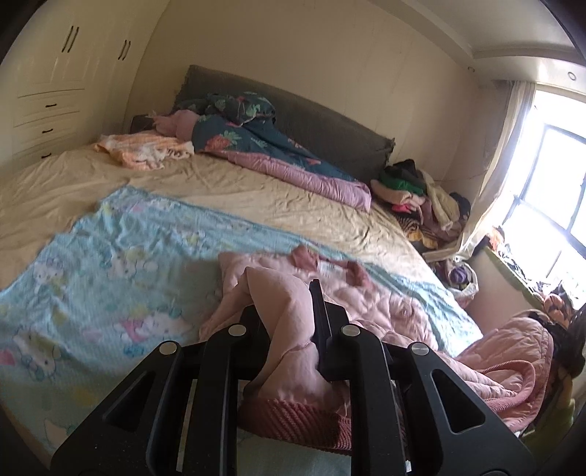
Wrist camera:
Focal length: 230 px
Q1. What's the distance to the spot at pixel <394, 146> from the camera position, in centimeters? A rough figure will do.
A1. 203 centimeters

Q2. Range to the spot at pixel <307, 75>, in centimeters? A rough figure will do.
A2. 184 centimeters

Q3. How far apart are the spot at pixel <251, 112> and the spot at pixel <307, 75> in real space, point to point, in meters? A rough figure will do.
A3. 1.02 meters

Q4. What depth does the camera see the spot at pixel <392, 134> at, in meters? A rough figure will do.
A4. 2.16 meters

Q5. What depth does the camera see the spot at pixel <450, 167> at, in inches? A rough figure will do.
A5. 91 inches

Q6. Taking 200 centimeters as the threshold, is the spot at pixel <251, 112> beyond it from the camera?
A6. no

